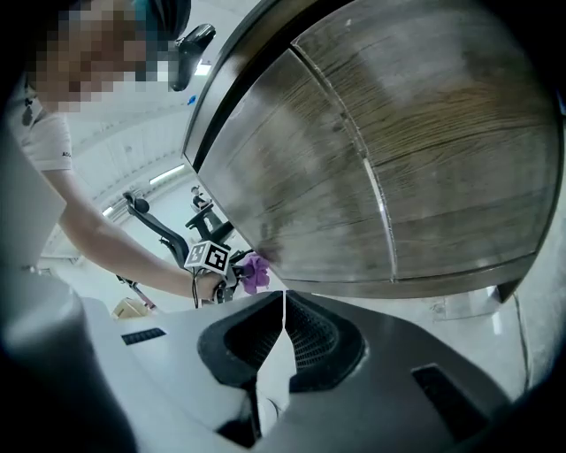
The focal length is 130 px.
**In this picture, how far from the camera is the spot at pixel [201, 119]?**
The camera sees the spot at pixel [201, 119] at a depth of 215 millimeters.

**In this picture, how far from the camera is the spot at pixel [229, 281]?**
The camera sees the spot at pixel [229, 281] at a depth of 303 millimeters.

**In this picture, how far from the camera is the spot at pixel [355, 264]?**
The camera sees the spot at pixel [355, 264] at a depth of 266 millimeters.

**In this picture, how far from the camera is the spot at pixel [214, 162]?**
The camera sees the spot at pixel [214, 162] at a depth of 280 millimeters.

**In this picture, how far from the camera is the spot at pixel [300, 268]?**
The camera sees the spot at pixel [300, 268] at a depth of 377 millimeters.

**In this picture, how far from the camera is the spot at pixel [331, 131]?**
The camera sees the spot at pixel [331, 131] at a depth of 146 millimeters.

